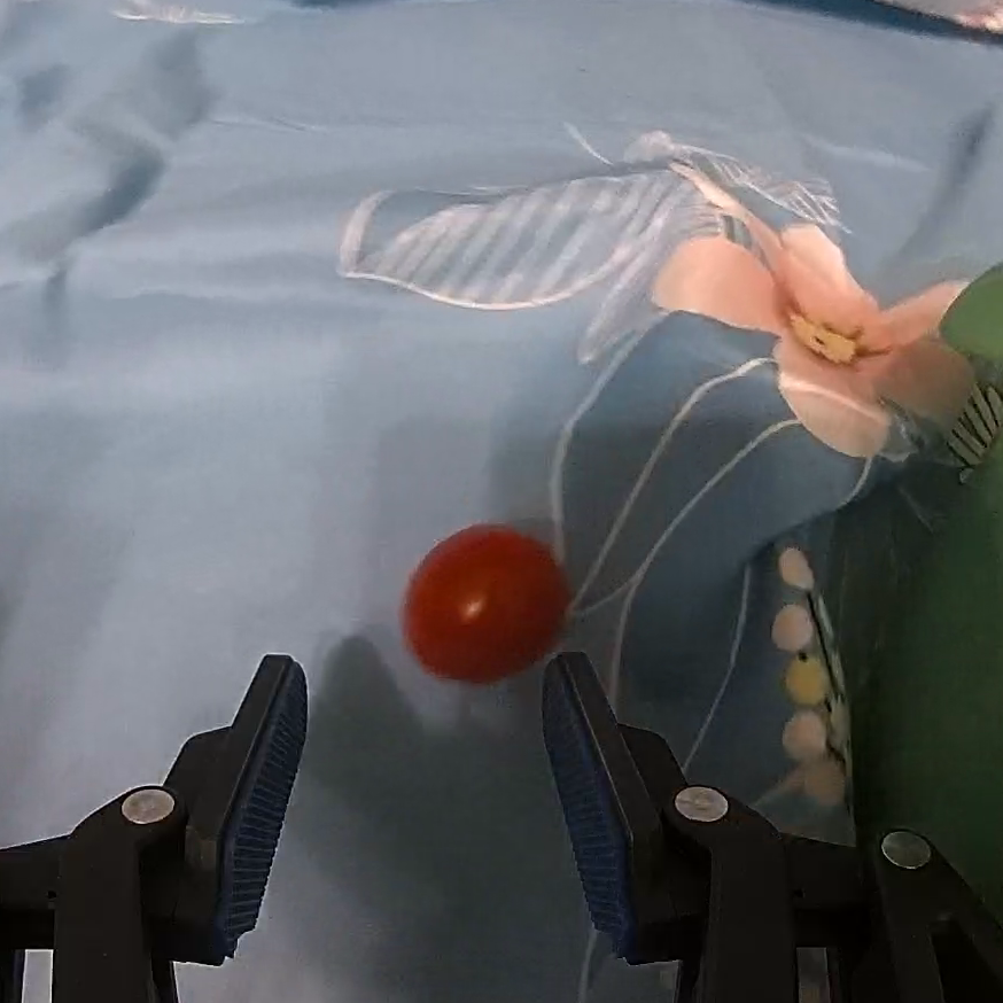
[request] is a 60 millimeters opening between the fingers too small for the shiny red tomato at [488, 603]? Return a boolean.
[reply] False
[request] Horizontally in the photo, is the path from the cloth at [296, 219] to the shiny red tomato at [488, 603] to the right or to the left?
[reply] right
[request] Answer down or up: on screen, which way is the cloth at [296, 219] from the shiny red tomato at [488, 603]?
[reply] up
